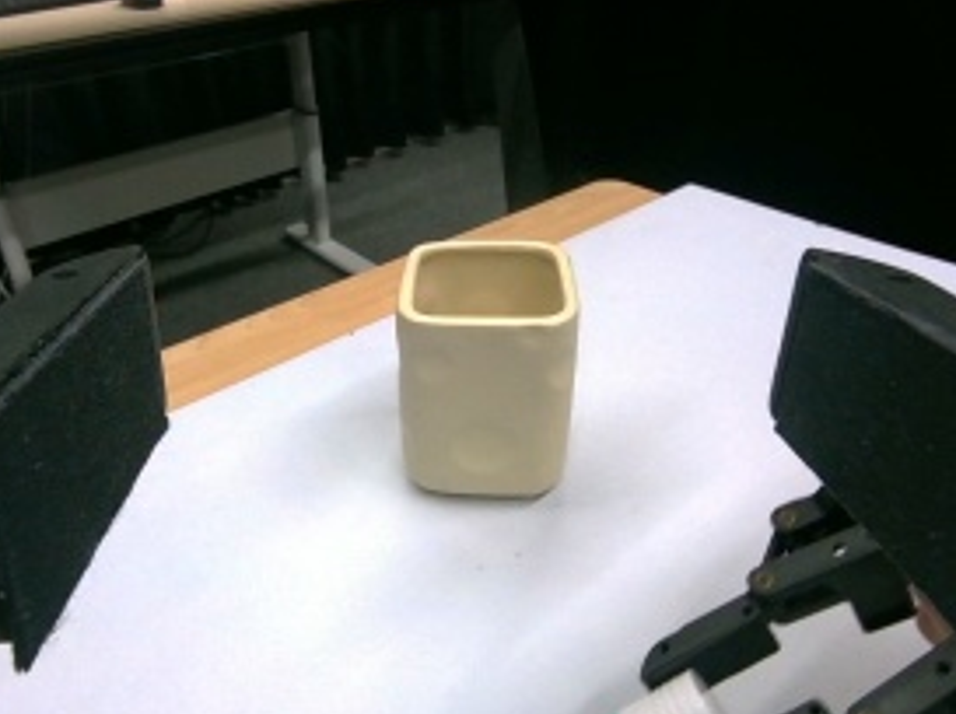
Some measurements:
physical length of the cup: 5.0 inches
viewer distance to the cup: 13.8 inches
the cup grasp width: 3.0 inches
